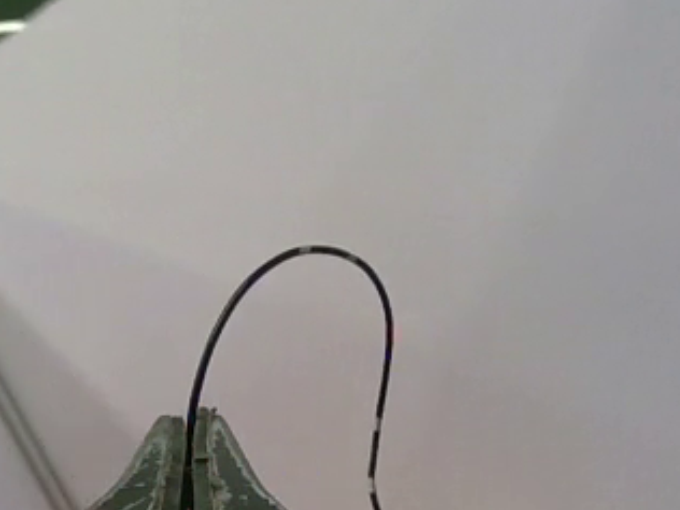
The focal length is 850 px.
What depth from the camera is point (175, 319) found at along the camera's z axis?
1.032 metres

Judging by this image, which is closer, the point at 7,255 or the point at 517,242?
the point at 517,242

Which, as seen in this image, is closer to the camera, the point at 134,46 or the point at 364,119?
the point at 364,119

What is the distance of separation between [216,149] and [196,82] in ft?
0.246

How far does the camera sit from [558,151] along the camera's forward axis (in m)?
0.813

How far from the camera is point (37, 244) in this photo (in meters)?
1.078

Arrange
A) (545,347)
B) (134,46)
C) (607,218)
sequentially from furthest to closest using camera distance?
(134,46), (545,347), (607,218)

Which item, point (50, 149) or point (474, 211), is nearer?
point (474, 211)

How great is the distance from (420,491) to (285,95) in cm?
47.3

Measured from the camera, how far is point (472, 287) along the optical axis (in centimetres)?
88.3

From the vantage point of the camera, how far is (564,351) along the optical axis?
869 mm

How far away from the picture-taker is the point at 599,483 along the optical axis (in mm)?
900

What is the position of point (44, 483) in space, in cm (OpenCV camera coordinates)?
(-43.6, 33.7, 118.1)

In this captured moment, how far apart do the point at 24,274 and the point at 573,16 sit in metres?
0.742

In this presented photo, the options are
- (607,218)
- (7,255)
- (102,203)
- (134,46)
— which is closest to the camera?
(607,218)

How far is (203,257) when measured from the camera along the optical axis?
989 millimetres

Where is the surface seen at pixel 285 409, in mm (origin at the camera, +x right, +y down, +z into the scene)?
(-67, 188, 1016)

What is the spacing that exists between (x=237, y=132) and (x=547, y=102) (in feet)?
1.044

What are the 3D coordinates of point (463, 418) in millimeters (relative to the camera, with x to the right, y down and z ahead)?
(132, 178, 932)

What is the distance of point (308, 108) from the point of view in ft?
2.907

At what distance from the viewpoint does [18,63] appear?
999 millimetres

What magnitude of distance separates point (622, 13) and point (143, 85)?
1.616ft

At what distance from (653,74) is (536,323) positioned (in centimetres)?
25.3
